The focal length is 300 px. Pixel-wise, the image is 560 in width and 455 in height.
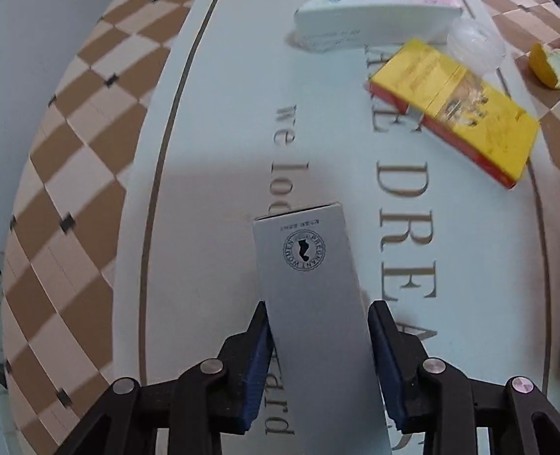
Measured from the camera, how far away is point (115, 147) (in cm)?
16.9

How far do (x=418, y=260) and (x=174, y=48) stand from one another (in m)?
0.215

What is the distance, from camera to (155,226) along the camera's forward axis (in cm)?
15.0

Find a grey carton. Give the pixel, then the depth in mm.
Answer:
(316, 320), 96 mm

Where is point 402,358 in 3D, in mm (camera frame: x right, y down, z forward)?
(34, 37, 75)

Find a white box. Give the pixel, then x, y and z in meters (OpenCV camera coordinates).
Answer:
(378, 12), at (0.055, -0.132, 0.143)

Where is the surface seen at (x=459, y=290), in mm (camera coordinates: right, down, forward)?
(81, 29, 119)

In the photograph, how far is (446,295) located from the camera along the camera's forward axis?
0.119 meters

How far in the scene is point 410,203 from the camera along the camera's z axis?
0.133 meters

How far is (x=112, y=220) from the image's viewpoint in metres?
0.156

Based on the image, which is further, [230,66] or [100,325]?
[230,66]

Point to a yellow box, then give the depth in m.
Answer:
(459, 108), 0.129 m

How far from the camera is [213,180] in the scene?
0.151 metres

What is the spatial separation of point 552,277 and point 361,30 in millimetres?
185

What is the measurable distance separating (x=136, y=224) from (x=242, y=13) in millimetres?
169

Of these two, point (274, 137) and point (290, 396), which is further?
point (274, 137)

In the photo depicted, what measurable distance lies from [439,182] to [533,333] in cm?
9.4

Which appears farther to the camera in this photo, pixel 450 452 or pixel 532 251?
pixel 532 251

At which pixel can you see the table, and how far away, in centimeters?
(220, 103), 16.4 centimeters

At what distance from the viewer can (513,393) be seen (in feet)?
0.168

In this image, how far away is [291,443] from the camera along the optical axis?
0.113 meters
